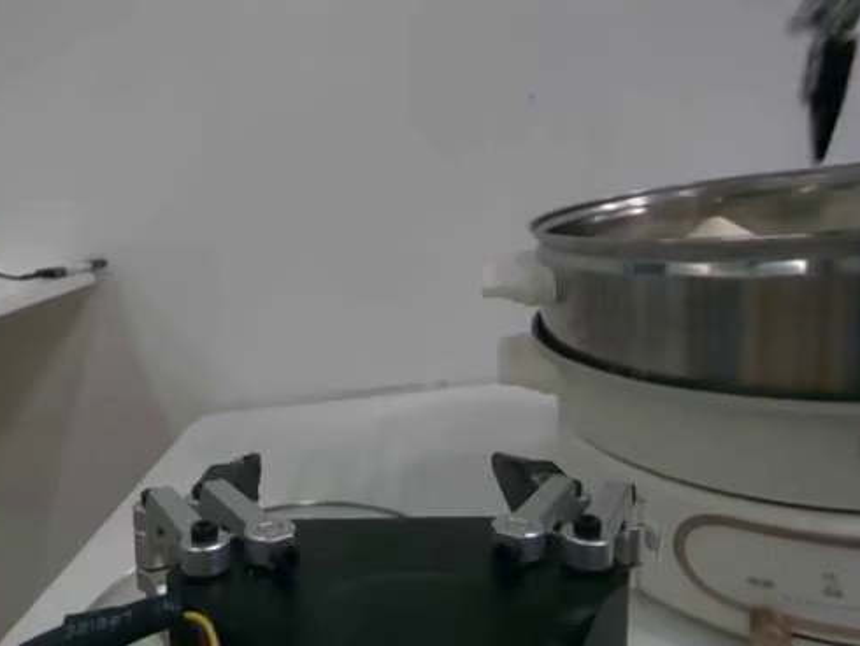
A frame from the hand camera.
Operator: Find the true width of the white handle @ 520,281.
Robot: The white handle @ 520,281: about 43 millimetres.
Operator: Camera distance of the white handle @ 520,281?
Robot: It's 355 millimetres away.
